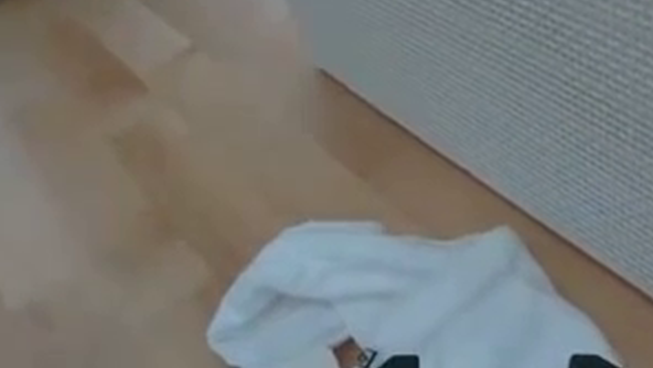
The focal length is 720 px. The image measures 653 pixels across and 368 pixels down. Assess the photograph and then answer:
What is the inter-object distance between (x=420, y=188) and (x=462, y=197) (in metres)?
0.023

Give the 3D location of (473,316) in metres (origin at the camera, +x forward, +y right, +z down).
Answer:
(0.267, 0.056, 0.050)

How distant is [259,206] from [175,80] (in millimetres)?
151

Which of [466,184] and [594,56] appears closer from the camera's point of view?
[594,56]

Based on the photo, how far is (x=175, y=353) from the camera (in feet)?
1.045

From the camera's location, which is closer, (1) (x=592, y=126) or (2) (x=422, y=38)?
(1) (x=592, y=126)

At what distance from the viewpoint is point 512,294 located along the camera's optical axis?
27.2cm

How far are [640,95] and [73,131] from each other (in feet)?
1.201

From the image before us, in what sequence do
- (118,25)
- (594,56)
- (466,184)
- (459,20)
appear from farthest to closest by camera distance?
1. (118,25)
2. (466,184)
3. (459,20)
4. (594,56)

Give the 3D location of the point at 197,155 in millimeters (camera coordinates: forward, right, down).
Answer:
(423, -71, -15)

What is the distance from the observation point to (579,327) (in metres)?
0.258

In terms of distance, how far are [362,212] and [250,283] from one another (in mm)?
70

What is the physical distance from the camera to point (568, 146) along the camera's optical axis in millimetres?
261

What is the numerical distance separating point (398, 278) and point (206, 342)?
3.60 inches

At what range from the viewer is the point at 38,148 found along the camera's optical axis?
1.545 feet

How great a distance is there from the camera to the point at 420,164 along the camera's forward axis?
1.212 ft

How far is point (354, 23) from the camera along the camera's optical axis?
362 mm

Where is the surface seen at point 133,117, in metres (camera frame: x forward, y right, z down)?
(0.469, -0.117, -0.039)

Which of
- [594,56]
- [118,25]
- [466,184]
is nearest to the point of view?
[594,56]

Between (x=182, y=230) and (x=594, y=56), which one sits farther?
(x=182, y=230)

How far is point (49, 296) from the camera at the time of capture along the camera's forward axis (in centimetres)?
36.8

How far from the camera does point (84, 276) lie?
1.222ft

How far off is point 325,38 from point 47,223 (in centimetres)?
18.1
